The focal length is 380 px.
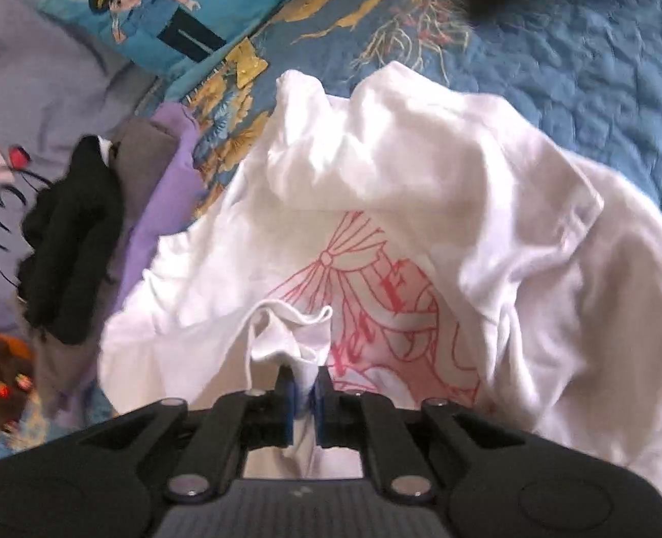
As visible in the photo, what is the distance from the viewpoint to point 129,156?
0.296 m

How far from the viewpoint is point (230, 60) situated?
1.371 ft

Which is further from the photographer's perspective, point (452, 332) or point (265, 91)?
point (265, 91)

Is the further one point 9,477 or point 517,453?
point 517,453

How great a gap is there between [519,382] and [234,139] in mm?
307

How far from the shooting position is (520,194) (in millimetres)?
139

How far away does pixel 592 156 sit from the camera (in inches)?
5.79

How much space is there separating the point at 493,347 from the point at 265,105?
0.958 feet

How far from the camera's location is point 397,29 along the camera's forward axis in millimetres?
264

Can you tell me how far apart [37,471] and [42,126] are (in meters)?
0.664

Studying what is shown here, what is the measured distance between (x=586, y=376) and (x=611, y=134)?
0.119m

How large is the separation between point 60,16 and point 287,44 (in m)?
0.406

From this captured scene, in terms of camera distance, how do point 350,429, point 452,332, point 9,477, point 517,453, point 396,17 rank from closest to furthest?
1. point 9,477
2. point 517,453
3. point 350,429
4. point 452,332
5. point 396,17

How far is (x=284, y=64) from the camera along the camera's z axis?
34.2 cm

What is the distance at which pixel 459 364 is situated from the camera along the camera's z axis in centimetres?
14.3

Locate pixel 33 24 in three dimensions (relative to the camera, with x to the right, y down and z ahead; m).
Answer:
(-0.471, -0.409, 0.382)

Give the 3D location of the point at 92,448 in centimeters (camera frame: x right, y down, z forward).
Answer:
(-4.7, 3.6, 6.0)

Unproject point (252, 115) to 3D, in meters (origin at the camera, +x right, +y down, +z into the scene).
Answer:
(-0.070, -0.142, 0.330)

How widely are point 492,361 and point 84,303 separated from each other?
0.315 m

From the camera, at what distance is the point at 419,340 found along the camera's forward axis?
15.6cm

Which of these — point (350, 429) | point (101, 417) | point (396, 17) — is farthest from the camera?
point (101, 417)

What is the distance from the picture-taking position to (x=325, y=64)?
298mm
